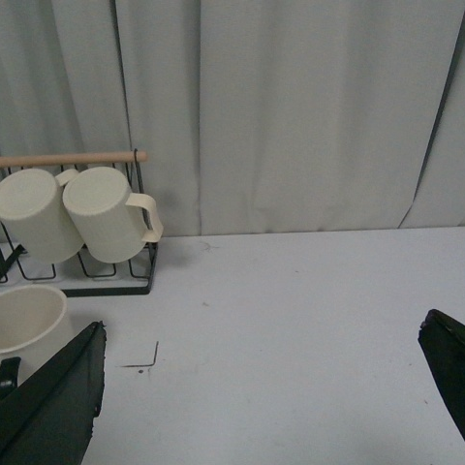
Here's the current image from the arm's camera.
| lateral correction for the cup at pixel (104, 208) | left |
| the cup at pixel (104, 208) approach depth from fingertips (millimetres) | 302 |
